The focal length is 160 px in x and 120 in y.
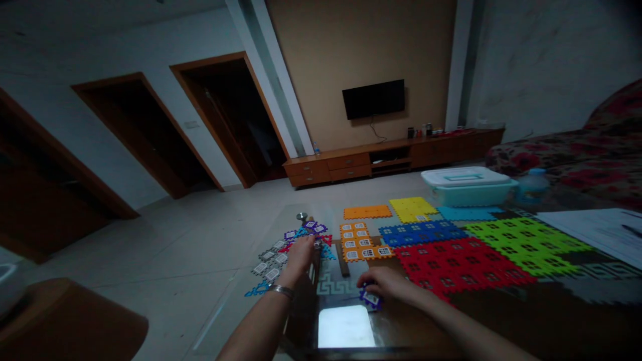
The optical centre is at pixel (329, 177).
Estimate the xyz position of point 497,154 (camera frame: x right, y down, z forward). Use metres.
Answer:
(1.188, -0.214, 1.121)

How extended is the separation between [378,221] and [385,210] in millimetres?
87

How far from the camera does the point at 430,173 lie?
0.72 m

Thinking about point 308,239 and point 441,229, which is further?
point 441,229

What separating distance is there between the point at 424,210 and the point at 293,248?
52.6 centimetres

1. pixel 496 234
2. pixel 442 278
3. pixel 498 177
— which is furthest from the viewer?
pixel 498 177

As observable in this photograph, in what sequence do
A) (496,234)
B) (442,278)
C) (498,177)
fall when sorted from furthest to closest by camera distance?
(498,177), (496,234), (442,278)

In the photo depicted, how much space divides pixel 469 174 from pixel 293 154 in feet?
6.31

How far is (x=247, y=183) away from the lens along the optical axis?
2.84m

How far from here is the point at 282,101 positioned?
1.84 meters

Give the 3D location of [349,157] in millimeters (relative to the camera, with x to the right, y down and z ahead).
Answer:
(243, -312, 1871)

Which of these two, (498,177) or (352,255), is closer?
(352,255)

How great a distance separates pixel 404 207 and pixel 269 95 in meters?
2.04

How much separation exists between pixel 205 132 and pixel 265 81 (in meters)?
1.18

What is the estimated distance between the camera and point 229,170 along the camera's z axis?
2547 mm

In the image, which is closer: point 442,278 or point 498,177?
point 442,278

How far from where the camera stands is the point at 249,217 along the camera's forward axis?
1814 millimetres

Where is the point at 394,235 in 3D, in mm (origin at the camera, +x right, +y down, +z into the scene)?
(216, 256, 527)

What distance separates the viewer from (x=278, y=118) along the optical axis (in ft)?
6.35

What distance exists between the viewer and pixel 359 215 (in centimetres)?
67.9

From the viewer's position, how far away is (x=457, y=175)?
2.138 feet

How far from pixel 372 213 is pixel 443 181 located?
32.7 centimetres

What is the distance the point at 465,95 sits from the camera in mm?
1924
